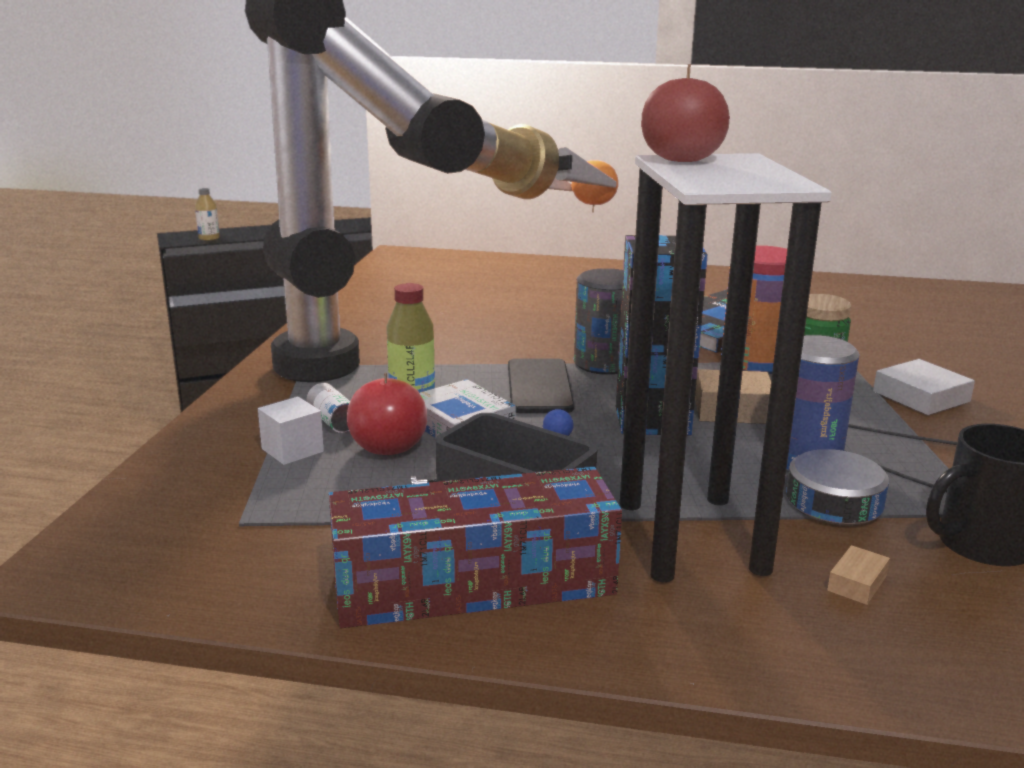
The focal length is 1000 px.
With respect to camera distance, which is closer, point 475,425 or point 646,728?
point 646,728

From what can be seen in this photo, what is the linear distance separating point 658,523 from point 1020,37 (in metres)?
3.461

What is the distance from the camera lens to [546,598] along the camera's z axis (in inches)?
30.01

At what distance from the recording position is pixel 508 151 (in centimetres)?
114.1

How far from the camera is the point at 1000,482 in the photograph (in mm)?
792

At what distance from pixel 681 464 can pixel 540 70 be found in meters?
0.967

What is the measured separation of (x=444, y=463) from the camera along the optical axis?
34.27 inches

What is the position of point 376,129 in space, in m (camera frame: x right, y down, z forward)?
(-0.220, -0.414, 1.628)

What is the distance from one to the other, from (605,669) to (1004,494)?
0.358 m

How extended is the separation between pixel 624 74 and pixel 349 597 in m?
1.055

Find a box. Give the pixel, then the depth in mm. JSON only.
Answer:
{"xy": [923, 386], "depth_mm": 1086}

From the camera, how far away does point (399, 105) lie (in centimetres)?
104.8

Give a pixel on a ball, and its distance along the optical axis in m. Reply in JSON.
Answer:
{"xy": [558, 422], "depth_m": 0.997}

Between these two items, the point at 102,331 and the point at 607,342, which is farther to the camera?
the point at 102,331

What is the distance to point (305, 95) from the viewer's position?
1.042 meters

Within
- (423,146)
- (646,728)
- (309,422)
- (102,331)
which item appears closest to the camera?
(646,728)

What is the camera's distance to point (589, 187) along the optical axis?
4.254 feet

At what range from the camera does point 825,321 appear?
3.652 feet

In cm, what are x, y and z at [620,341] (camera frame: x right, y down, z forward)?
(11.4, -4.5, 104.9)
